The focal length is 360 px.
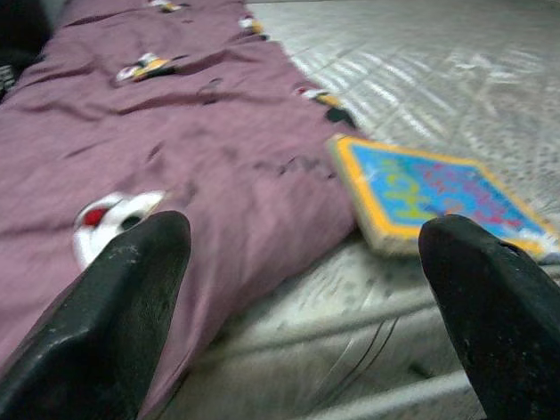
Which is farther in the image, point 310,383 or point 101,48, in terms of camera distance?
point 101,48

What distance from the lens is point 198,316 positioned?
0.191 metres

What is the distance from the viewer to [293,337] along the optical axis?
0.773ft

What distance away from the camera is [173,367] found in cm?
18.4

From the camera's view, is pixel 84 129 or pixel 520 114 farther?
pixel 520 114

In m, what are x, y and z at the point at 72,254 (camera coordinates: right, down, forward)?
(-0.146, 0.032, 0.257)

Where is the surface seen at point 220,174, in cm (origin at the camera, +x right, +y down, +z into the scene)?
(-4.3, -2.5, 26.3)

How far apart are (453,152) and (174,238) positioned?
0.436m

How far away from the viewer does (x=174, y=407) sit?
21.4 centimetres

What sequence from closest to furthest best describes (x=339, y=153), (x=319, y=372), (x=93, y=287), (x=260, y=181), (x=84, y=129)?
(x=93, y=287)
(x=319, y=372)
(x=260, y=181)
(x=339, y=153)
(x=84, y=129)

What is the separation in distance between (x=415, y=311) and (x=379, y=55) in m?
0.659

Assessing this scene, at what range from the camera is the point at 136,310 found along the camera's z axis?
6.6 cm

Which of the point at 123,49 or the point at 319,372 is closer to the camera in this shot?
the point at 319,372

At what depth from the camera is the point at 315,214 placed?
0.893 ft

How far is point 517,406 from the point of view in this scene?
0.206 ft

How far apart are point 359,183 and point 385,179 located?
3.5cm

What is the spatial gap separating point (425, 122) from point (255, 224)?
37.6 cm

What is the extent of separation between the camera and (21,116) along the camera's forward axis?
0.483 metres

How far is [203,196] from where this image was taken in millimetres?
233

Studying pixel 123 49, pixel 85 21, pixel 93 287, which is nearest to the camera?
pixel 93 287

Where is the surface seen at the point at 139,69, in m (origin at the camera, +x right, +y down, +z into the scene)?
(-0.240, -0.239, 0.620)

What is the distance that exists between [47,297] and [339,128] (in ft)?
1.118
